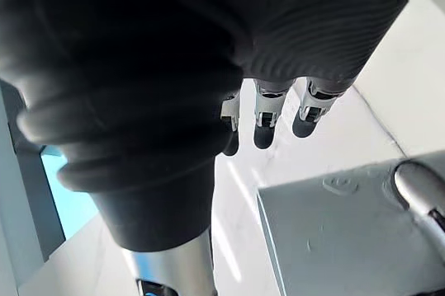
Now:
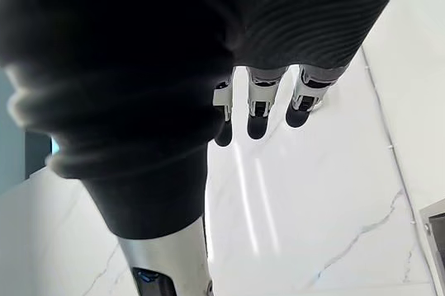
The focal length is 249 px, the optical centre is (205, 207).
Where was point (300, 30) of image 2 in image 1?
on the gripper
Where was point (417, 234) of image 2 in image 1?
hidden
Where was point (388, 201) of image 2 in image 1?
hidden
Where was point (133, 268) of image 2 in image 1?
on the gripper
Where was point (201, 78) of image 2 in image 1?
on the gripper
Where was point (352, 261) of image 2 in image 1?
hidden
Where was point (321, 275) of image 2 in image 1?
hidden
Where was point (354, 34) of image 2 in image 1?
on the gripper
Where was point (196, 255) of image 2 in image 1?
on the gripper
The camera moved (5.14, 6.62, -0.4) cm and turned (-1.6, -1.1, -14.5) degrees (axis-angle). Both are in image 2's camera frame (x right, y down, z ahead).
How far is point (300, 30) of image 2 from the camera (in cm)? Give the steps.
Same point in image 1: it moves with the camera, so can't triangulate
Estimated depth: about 7.1 cm
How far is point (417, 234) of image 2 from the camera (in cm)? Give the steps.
Same point in image 1: hidden, so can't triangulate
Estimated depth: about 62.1 cm
